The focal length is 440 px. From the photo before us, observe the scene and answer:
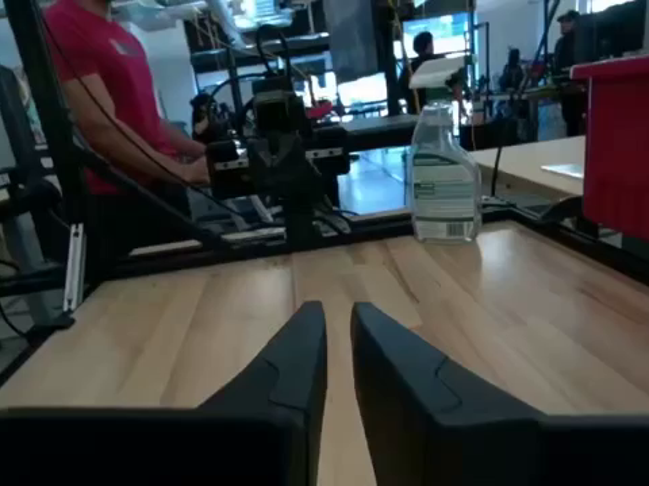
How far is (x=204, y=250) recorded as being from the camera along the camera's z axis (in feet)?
2.551

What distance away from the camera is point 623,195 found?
55.7cm

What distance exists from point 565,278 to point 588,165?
16.7 cm

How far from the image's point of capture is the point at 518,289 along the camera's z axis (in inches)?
21.16

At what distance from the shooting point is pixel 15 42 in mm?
617

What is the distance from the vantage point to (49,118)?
2.150 ft

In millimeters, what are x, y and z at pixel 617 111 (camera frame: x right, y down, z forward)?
(341, -154, 539)

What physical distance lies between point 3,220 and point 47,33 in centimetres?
34.4

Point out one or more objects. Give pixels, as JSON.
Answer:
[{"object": "red shirt", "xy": [115, 81]}]

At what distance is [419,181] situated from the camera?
2.275 feet

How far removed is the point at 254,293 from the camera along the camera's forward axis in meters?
0.617

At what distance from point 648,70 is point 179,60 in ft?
15.302

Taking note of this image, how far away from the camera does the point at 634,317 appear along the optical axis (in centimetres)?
45.4

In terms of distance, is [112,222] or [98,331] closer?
[98,331]

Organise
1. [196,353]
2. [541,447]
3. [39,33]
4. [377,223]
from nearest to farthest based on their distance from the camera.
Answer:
1. [541,447]
2. [196,353]
3. [39,33]
4. [377,223]

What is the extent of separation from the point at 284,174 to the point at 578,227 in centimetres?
44.3

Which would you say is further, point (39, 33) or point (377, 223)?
point (377, 223)

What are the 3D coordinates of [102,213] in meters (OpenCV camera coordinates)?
(-0.417, -0.054, 0.796)
